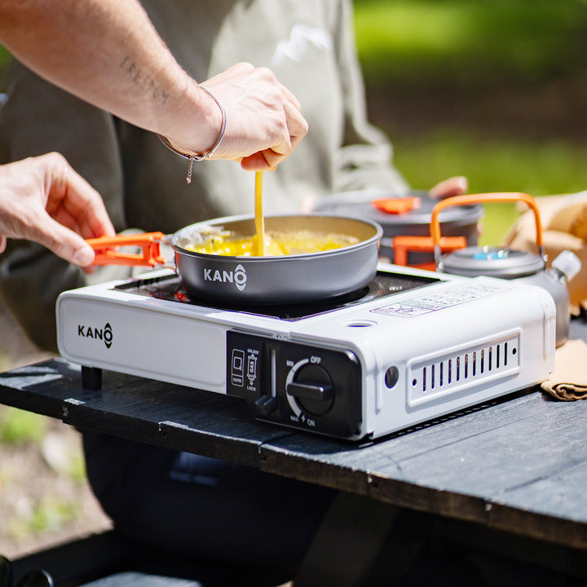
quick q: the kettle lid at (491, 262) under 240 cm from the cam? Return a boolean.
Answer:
true
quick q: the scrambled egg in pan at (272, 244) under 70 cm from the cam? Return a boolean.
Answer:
false
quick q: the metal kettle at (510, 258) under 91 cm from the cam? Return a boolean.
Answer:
false
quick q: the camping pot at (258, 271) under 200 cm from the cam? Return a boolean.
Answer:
true
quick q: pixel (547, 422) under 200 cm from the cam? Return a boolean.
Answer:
true
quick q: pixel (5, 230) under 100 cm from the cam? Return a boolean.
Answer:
false
